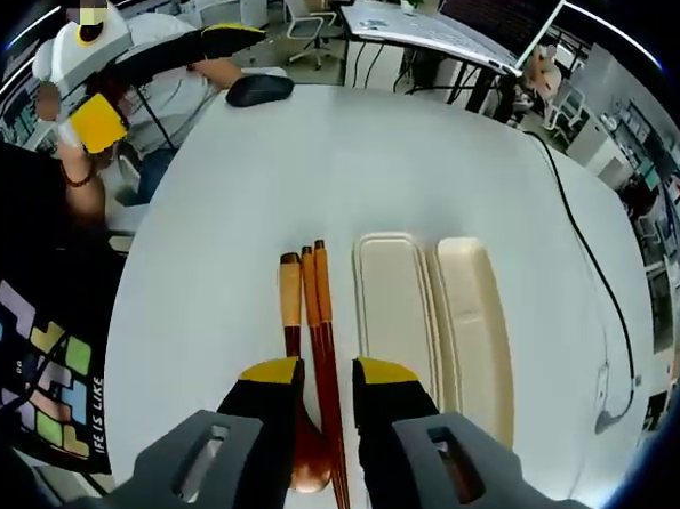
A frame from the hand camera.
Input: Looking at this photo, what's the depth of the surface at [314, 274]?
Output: 17.2 centimetres
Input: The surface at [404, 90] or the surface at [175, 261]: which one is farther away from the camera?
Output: the surface at [404, 90]
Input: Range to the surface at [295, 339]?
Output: 15.3 centimetres
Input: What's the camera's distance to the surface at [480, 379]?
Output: 14.8 centimetres
